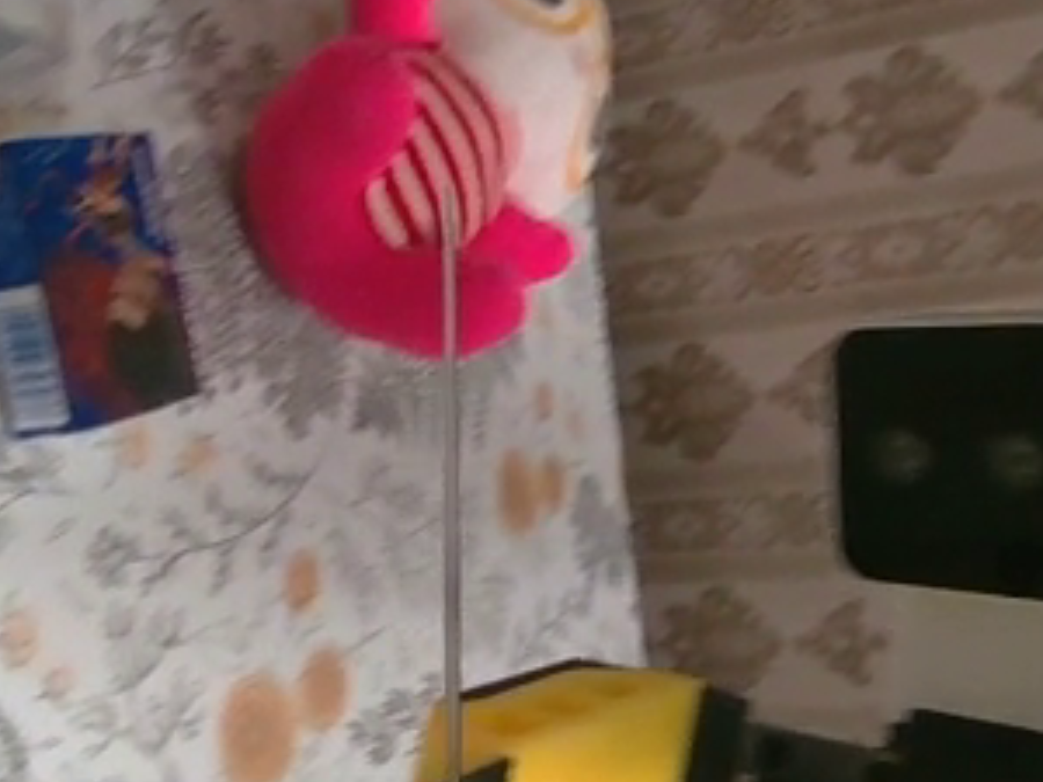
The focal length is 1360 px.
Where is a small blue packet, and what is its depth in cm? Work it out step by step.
Location: (74, 279)
Edges: (45, 141), (106, 423)
Size in pixels = √((106 − 45)² + (423 − 141)²) = 289 px
Actual size ≈ 7.1 cm
Depth = focal length × actual size ÷ size in pixels = 1360 × 7.1 ÷ 289 = 33.4 cm
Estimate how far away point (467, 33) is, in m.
0.465
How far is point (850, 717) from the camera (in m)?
0.747
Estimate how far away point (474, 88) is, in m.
0.459
